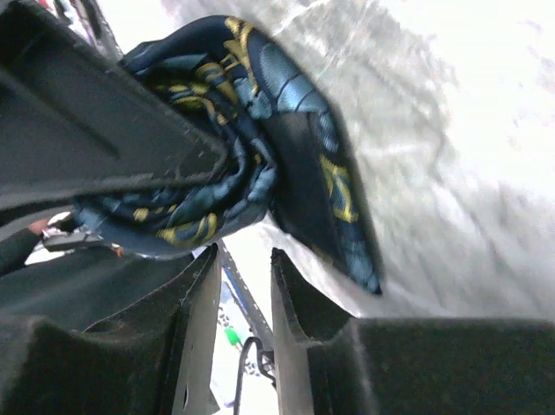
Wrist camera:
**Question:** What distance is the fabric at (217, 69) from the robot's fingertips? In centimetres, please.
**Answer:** 6.9

